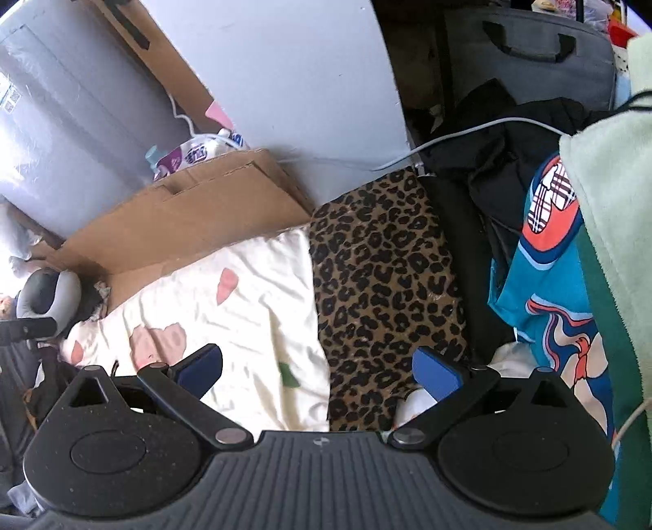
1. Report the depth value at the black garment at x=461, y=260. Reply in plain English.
The z-distance from the camera to the black garment at x=461, y=260 is 38.9 cm.
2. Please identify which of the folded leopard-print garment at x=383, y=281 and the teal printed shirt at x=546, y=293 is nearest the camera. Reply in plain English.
Measured from the camera, the closer of the folded leopard-print garment at x=383, y=281 and the teal printed shirt at x=546, y=293 is the teal printed shirt.
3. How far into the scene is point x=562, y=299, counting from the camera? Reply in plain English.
Measured from the camera, point x=562, y=299 is 18.0 cm away.
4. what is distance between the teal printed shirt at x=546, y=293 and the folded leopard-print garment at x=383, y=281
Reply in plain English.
The 3D distance between the teal printed shirt at x=546, y=293 and the folded leopard-print garment at x=383, y=281 comes to 21.8 cm.
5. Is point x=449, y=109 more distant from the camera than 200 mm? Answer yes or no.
yes
